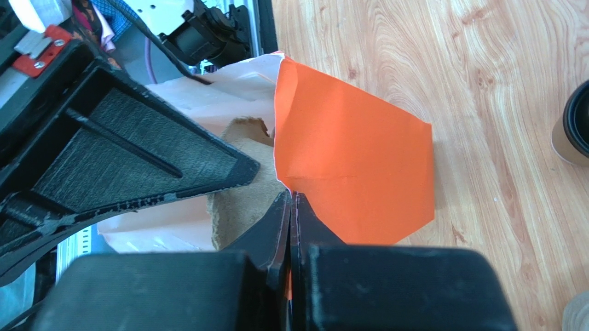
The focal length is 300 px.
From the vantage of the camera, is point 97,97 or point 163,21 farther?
point 163,21

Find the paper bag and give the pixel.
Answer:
(353, 172)

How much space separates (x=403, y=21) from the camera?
16.72 inches

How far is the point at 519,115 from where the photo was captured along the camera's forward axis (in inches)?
13.73

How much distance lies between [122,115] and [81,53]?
27mm

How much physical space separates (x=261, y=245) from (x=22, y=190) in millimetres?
96

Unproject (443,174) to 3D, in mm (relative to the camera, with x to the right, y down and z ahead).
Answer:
(194, 13, 375)

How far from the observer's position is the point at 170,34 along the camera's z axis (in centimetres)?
39.6

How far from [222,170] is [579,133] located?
0.999 ft

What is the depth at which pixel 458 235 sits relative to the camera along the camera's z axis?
359 millimetres

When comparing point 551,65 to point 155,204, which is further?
point 551,65

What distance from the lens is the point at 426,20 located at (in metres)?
0.411

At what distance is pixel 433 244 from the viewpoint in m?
0.369

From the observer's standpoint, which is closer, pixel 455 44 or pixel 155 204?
pixel 155 204

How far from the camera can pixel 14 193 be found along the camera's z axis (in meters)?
0.106

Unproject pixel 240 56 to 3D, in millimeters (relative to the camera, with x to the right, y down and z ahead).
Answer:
(-84, -182, 499)

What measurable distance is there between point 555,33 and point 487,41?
0.218 ft

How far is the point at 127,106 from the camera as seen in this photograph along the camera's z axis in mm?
127
